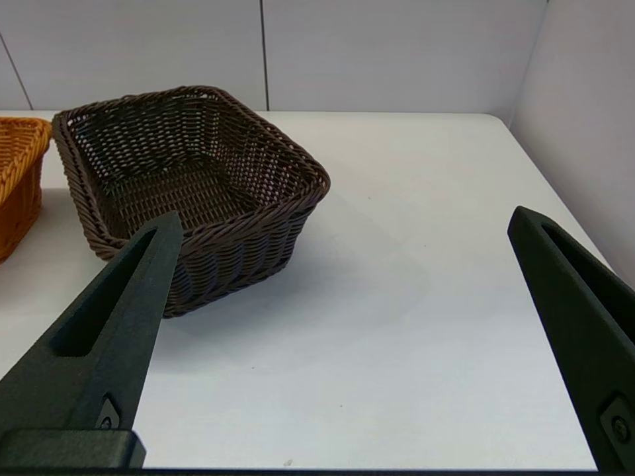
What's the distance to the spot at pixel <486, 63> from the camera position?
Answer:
66.9 centimetres
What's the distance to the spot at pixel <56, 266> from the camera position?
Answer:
42.4 centimetres
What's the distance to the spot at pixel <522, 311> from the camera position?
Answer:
39.1 centimetres
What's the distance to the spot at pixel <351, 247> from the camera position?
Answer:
45.5 centimetres
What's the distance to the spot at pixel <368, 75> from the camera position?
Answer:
67.8 centimetres
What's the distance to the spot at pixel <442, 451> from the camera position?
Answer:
29.3 centimetres
